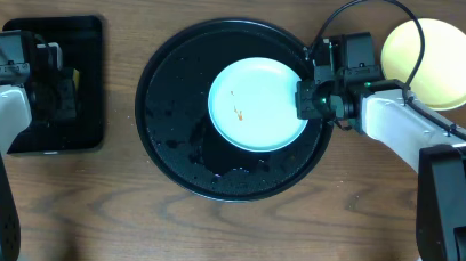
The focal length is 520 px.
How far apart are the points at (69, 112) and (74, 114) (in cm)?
1.0
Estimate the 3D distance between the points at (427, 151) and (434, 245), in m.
0.09
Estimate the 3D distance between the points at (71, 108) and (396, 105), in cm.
49.9
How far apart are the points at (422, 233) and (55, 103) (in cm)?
56.7
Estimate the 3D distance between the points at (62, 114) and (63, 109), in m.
0.008
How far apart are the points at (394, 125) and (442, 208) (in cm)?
14.8
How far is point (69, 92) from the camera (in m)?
0.86
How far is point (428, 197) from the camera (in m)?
0.49
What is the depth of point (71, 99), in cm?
85.8
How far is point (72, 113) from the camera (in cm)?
85.8
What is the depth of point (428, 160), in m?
0.48
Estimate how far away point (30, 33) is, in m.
0.77
